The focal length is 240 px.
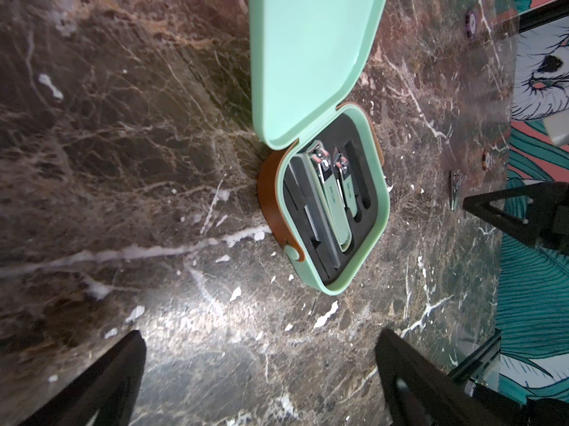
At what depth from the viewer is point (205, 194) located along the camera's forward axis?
4.97 inches

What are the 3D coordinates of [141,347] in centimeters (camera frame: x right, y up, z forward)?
(-5.6, -4.9, 8.9)

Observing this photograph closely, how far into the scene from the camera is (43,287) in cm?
8.4

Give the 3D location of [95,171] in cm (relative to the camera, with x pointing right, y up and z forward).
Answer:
(-8.0, 1.6, 9.3)

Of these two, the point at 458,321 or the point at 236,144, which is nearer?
the point at 236,144

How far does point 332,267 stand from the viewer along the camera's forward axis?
0.18 meters

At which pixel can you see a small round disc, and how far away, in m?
(471, 18), 0.388 m

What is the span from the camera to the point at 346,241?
18.8 centimetres

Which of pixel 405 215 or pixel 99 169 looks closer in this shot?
pixel 99 169

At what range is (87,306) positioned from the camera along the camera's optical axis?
94 mm

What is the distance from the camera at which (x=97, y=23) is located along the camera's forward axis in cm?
9.0

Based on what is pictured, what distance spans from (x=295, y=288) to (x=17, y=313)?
0.474 ft

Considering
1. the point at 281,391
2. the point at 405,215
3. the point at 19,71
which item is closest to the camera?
the point at 19,71

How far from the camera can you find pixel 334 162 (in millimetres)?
176

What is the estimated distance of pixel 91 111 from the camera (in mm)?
91

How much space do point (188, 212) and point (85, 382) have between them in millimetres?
74

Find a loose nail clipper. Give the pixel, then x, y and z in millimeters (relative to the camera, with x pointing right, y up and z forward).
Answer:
(455, 190), at (254, 33, 390)

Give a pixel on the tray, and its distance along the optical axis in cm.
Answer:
[296,206], 15.0 cm

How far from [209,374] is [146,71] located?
153mm

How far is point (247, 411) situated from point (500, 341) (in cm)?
74.1
